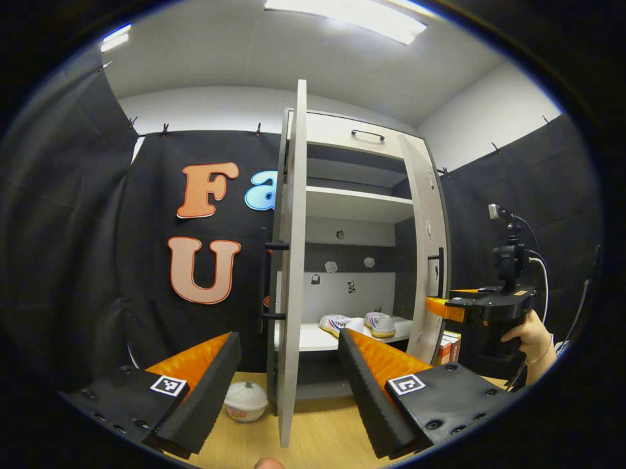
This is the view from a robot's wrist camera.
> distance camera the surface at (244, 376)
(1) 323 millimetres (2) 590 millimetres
2
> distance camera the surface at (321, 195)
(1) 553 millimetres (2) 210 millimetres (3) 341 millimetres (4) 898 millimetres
1
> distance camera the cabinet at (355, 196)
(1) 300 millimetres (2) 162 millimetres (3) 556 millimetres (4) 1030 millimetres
3
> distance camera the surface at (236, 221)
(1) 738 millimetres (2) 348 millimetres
1
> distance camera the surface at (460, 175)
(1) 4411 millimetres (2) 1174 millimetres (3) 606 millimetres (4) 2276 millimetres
2
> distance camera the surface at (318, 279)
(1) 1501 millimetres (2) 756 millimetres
2
